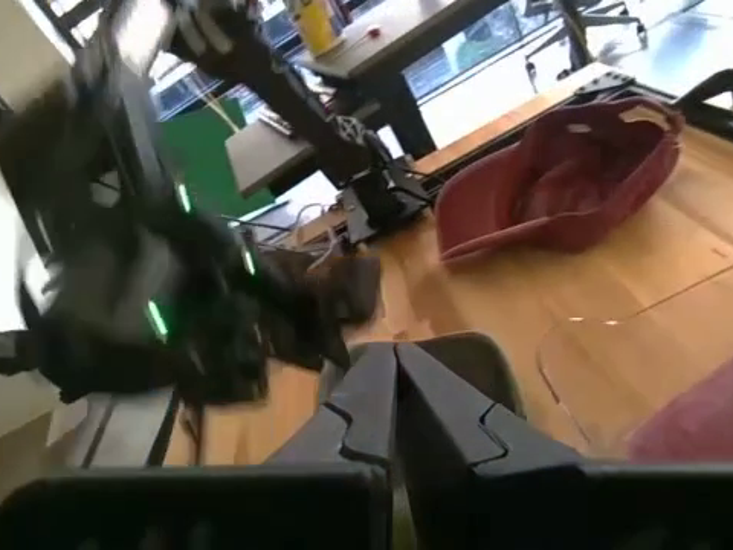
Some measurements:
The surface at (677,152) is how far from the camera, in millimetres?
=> The camera is 479mm from the surface at (677,152).
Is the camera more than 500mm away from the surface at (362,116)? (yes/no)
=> Yes.
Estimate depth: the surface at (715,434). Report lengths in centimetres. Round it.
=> It's roughly 27cm from the lens.
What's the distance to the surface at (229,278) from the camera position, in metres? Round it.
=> I'd say 0.31m.
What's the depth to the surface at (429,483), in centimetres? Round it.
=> Approximately 7cm.
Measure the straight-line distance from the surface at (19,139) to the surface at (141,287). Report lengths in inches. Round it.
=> Looks like 4in.
